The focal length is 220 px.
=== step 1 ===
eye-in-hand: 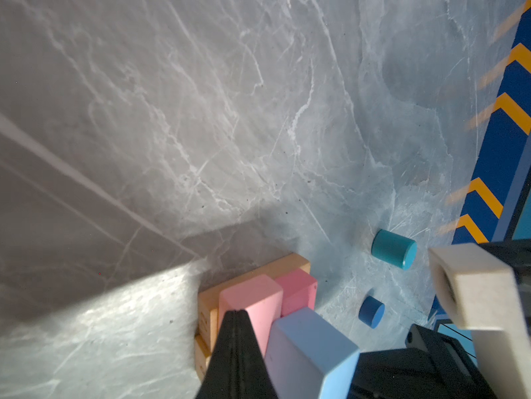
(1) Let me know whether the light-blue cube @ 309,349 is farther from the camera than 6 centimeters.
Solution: yes
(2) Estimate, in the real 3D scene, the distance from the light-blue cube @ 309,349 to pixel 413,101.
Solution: A string stretched from the light-blue cube @ 309,349 to pixel 413,101 would measure 23.4 centimeters.
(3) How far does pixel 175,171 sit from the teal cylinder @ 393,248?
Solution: A straight line from the teal cylinder @ 393,248 to pixel 175,171 would be 23.1 centimeters long.
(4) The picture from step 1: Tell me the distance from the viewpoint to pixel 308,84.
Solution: The image puts pixel 308,84 at a depth of 13.2 centimeters.
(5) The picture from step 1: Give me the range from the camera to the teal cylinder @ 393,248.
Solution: Looking through the camera, the teal cylinder @ 393,248 is about 24.3 centimeters away.
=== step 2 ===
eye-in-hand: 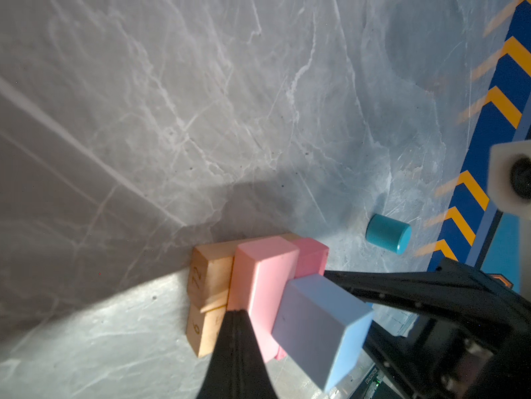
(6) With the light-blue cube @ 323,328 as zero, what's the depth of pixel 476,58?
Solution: The front-to-back separation from the light-blue cube @ 323,328 back to pixel 476,58 is 24.8 centimeters.
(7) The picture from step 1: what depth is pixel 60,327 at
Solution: The distance between the lens and pixel 60,327 is 7.6 centimeters.
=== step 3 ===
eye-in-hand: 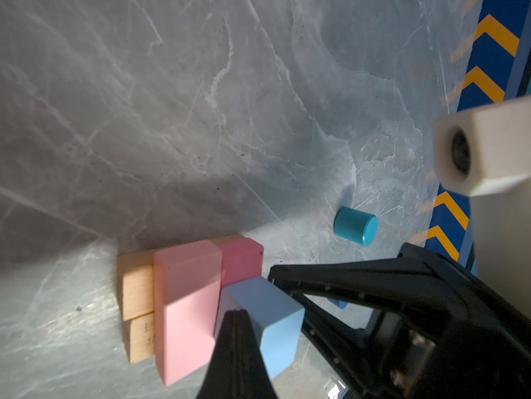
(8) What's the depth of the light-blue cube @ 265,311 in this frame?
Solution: The light-blue cube @ 265,311 lies at roughly 10.3 centimeters from the camera.
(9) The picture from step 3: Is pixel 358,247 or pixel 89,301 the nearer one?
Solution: Of pixel 358,247 and pixel 89,301, the shallower in depth is pixel 89,301.
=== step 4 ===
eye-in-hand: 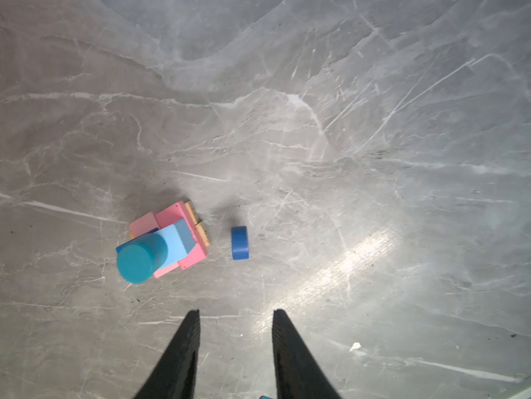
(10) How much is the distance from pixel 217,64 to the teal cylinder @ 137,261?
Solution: The teal cylinder @ 137,261 lies at a distance from pixel 217,64 of about 20.1 centimeters.
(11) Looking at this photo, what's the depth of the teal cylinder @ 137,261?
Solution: From the look of it, the teal cylinder @ 137,261 is 15.7 centimeters from the camera.
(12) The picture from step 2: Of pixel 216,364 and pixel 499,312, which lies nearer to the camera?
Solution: In the depth comparison of pixel 216,364 and pixel 499,312, the closer one is pixel 216,364.
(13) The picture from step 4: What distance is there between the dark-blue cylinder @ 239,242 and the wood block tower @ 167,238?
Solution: The wood block tower @ 167,238 lies at a distance from the dark-blue cylinder @ 239,242 of about 7.2 centimeters.
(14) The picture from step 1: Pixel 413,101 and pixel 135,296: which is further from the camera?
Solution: From the camera's viewpoint, the farther of pixel 413,101 and pixel 135,296 is pixel 413,101.
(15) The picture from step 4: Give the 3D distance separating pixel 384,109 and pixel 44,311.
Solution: Going straight from pixel 384,109 to pixel 44,311 covers 45.4 centimeters.
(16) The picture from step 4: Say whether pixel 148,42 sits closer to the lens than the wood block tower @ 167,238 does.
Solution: no
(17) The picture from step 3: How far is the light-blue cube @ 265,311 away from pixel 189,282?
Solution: The segment joining the light-blue cube @ 265,311 and pixel 189,282 has a length of 3.7 centimeters.
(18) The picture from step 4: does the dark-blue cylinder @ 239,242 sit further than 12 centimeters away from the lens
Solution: yes
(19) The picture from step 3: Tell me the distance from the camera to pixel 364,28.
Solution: The image puts pixel 364,28 at a depth of 20.2 centimeters.
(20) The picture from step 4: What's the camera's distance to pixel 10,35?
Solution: Pixel 10,35 is at a depth of 21.8 centimeters.
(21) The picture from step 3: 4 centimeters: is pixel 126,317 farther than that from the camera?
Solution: yes
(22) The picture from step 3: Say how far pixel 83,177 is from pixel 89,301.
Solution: As the crow flies, pixel 83,177 to pixel 89,301 is 5.5 centimeters.
